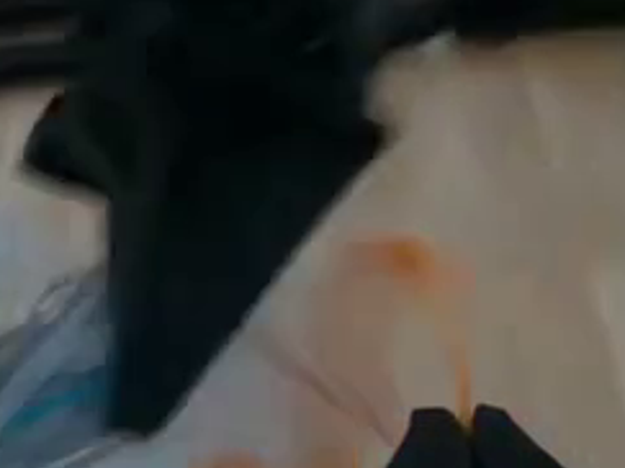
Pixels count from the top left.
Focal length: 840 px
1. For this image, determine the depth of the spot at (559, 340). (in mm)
368
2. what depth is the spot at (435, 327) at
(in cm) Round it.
38
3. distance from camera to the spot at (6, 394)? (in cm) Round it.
36
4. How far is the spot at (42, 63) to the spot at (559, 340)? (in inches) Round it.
13
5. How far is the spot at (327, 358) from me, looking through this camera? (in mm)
378
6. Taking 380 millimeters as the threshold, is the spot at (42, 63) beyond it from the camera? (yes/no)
Yes.
